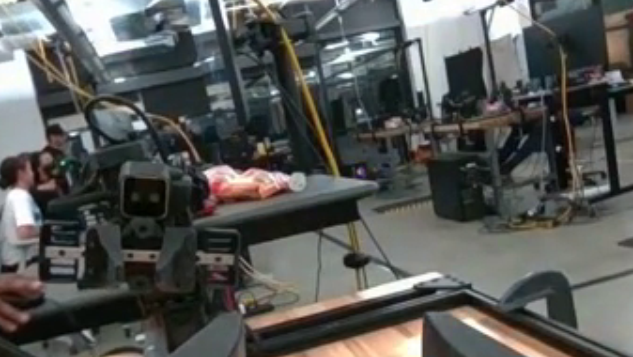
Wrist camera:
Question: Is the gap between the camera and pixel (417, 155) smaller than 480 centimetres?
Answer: no

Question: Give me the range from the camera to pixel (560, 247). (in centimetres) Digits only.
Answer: 409.7

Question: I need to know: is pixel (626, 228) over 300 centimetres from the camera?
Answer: yes

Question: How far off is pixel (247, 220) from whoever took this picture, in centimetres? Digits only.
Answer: 108.9

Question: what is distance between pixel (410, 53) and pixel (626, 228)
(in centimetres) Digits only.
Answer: 260.5

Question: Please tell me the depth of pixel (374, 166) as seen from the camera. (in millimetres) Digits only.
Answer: 6097

